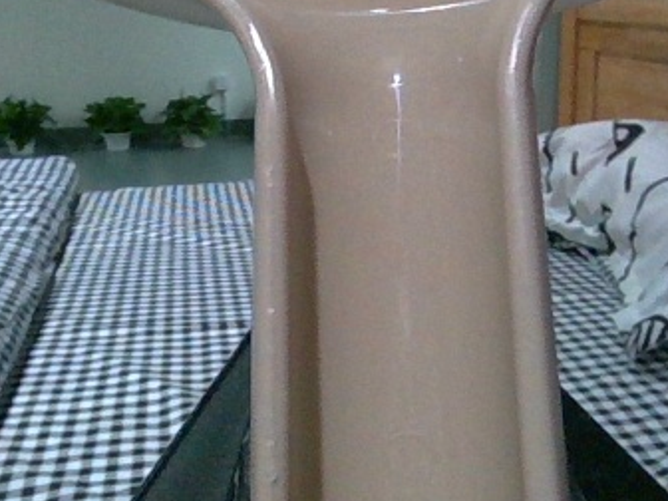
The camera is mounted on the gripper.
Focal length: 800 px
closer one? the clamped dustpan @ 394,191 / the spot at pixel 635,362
That would be the clamped dustpan @ 394,191.
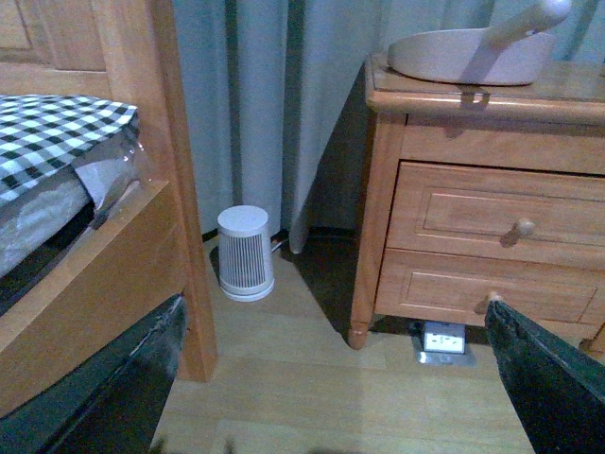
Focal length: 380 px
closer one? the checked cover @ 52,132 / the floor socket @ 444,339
That would be the checked cover.
